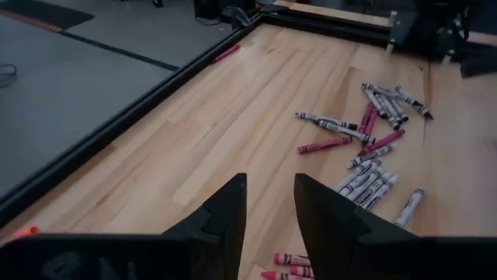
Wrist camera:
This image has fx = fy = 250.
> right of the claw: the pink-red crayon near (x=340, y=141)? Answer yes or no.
yes
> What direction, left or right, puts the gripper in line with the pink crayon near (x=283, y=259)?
right
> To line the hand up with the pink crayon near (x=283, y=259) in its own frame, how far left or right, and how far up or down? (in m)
0.022 m to the right / 0.130 m down
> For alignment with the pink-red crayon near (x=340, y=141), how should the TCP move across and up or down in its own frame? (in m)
0.113 m to the right / 0.061 m down
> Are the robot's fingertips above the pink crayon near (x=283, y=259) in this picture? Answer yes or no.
yes
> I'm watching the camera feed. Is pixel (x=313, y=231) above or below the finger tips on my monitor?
below
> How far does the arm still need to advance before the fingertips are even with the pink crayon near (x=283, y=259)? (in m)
~0.089 m
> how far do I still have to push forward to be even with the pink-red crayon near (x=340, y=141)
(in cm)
~23.0 cm
